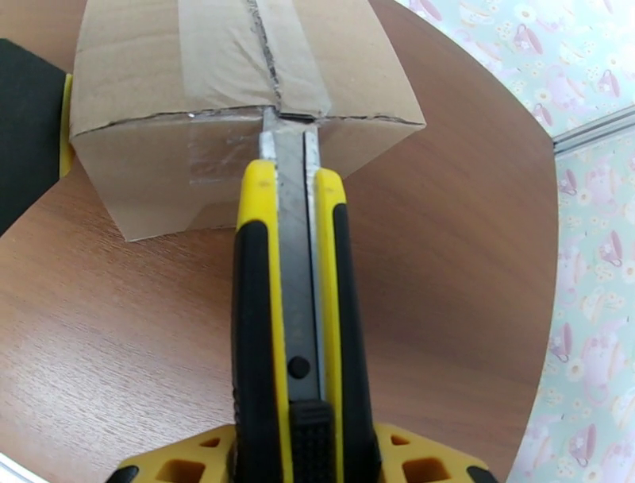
[request] Work out which of the surface at x=470, y=454 and the yellow-and-black utility knife located at x=298, y=278 is closer to the camera.
[reply] the yellow-and-black utility knife located at x=298, y=278
[request] dist the surface at x=155, y=10 to the yellow-and-black utility knife located at x=298, y=278 (millimetres)?
[reply] ~107 millimeters
[request] Next: the surface at x=143, y=256 or the surface at x=327, y=401, which is closer to the camera?
[reply] the surface at x=327, y=401
[request] Range to the surface at x=155, y=10 (millimetres)?
[reply] ~81 millimeters
